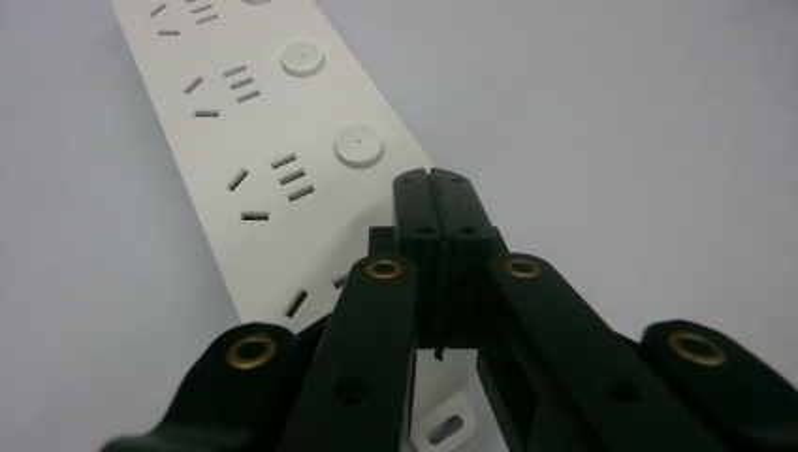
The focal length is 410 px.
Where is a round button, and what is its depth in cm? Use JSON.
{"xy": [358, 144], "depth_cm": 12.6}
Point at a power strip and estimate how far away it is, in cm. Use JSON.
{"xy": [292, 142], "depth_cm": 12.8}
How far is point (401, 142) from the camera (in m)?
0.129
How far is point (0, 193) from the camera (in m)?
0.151
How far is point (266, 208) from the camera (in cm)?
11.8
